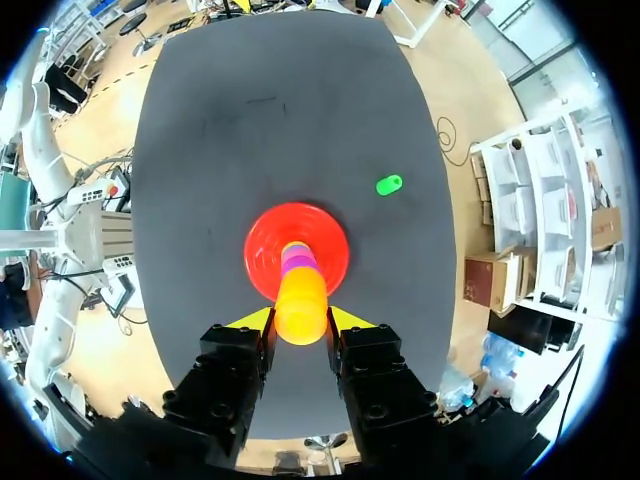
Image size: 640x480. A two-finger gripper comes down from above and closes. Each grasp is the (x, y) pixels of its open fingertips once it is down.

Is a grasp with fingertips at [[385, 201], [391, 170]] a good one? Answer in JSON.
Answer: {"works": true}

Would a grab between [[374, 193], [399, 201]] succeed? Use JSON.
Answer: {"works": false, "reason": "slips"}

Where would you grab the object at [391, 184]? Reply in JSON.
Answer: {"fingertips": [[381, 173], [393, 197]]}

